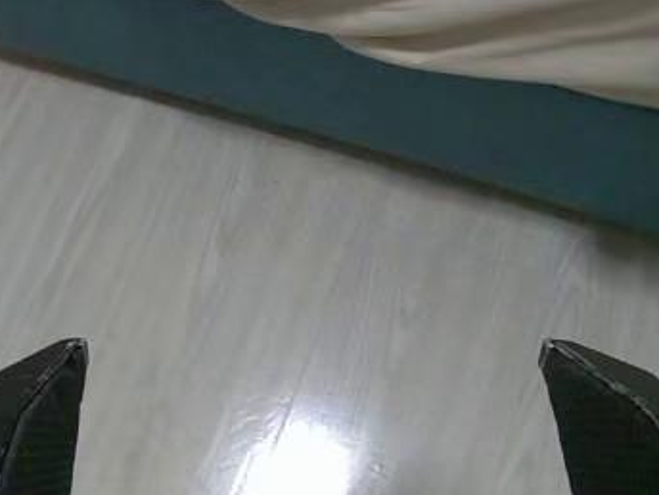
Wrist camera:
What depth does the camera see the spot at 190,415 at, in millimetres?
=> It's roughly 725 mm from the lens.
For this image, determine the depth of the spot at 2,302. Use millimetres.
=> Somewhere near 765 mm.
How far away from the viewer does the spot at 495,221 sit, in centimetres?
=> The spot at 495,221 sits about 80.5 cm away.
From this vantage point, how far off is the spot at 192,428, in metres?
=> Approximately 0.721 m.
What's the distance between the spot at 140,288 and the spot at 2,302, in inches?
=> Roughly 5.8 in.
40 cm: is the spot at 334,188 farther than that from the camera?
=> yes
